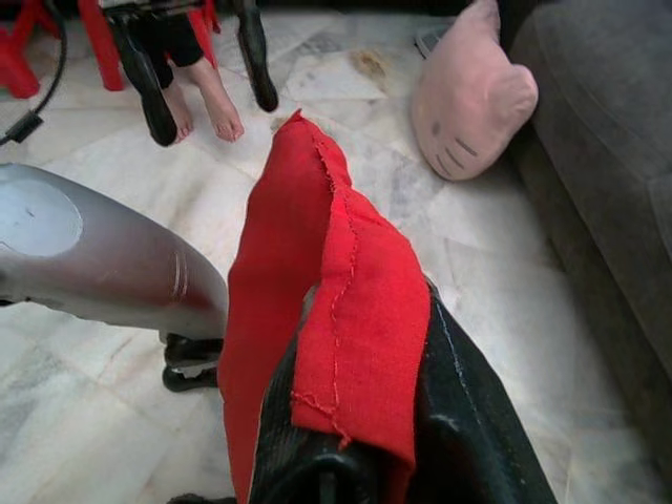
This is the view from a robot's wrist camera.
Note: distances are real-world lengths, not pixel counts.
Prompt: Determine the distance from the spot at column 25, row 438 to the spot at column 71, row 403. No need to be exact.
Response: Somewhere around 9 centimeters.

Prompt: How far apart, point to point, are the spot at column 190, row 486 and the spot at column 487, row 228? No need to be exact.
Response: Looks like 87 centimeters.

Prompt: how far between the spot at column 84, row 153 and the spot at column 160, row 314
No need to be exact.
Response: They're about 98 centimeters apart.

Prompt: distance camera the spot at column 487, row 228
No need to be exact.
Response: It's about 107 centimeters away.

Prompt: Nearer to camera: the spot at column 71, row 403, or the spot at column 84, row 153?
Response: That's the spot at column 71, row 403.

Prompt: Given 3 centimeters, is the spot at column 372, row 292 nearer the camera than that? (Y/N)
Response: N

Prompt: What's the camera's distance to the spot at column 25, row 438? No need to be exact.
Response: Its depth is about 80 centimeters.

